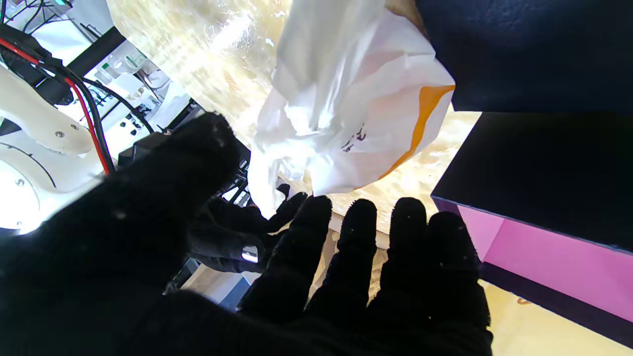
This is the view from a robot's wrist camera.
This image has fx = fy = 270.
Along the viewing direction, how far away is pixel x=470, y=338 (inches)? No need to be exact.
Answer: 3 in
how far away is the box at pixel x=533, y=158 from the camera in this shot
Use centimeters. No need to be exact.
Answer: 14 cm
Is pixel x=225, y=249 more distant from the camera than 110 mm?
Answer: Yes
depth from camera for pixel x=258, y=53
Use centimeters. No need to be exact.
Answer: 31 cm
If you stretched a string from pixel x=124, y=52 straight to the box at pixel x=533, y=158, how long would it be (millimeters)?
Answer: 922 mm
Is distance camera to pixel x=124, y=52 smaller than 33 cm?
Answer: No
